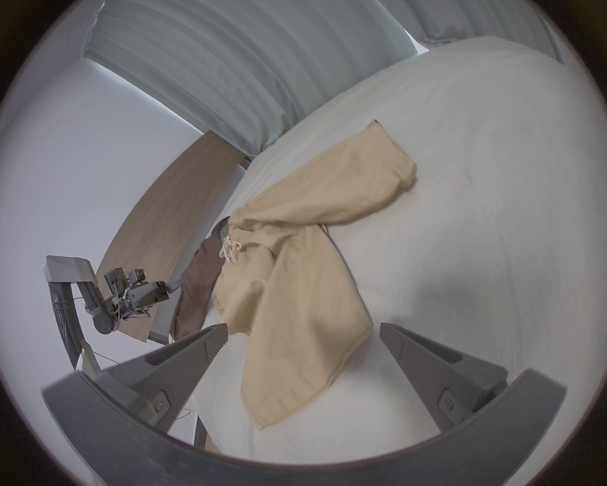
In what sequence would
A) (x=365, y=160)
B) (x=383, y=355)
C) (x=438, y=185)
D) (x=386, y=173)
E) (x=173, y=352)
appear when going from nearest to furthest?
(x=173, y=352)
(x=383, y=355)
(x=438, y=185)
(x=386, y=173)
(x=365, y=160)

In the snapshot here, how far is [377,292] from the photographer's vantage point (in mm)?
137

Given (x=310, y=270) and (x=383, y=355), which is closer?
(x=383, y=355)

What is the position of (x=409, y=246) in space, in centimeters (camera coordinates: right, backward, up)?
(9.9, -13.7, -0.3)

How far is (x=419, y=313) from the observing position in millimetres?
105

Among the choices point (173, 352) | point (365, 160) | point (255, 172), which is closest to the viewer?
point (173, 352)

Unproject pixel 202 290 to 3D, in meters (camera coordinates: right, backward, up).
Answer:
(-0.287, -0.418, -0.133)

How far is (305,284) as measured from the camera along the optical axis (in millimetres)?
191

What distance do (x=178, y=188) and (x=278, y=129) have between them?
0.801 m

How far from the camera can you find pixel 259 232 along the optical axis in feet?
0.969

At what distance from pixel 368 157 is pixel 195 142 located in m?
1.362

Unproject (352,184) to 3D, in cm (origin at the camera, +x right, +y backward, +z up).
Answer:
(6.4, -19.7, 7.5)

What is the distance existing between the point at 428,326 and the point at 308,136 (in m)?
0.676

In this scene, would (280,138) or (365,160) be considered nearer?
(365,160)

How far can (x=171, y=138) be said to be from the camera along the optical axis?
2.963ft

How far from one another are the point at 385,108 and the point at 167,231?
1127 millimetres

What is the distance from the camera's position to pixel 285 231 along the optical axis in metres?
0.270

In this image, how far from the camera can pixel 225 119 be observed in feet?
3.299

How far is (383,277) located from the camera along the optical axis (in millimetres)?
140

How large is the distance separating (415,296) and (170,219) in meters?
1.136

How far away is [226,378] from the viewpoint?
21.3 cm

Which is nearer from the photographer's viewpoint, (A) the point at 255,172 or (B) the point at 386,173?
(B) the point at 386,173

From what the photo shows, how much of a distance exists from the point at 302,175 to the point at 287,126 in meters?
0.938
